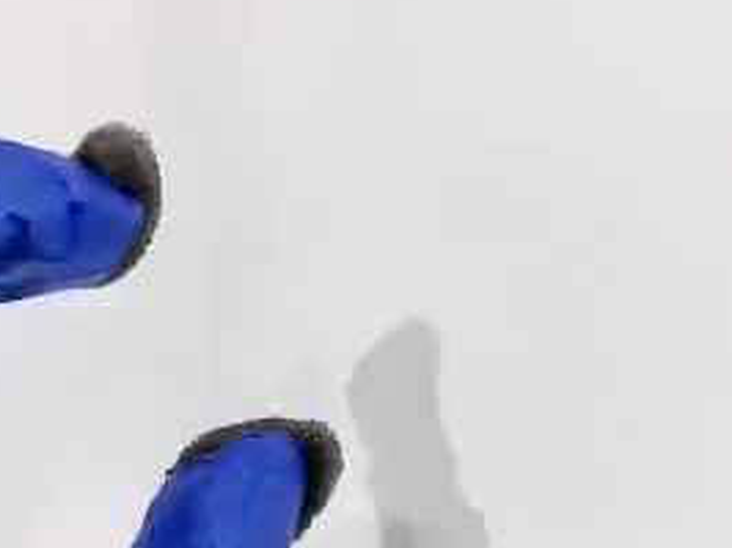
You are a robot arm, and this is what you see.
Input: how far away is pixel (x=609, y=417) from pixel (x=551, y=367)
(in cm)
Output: 1.1 cm
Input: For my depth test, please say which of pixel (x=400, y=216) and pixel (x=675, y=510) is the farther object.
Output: pixel (x=400, y=216)
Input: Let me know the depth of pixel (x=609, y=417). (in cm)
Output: 13.9 cm
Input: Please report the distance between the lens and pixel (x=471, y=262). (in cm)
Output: 16.0 cm
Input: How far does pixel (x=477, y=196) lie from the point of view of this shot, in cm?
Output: 16.2 cm
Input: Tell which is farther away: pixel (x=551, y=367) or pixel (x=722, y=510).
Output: pixel (x=551, y=367)
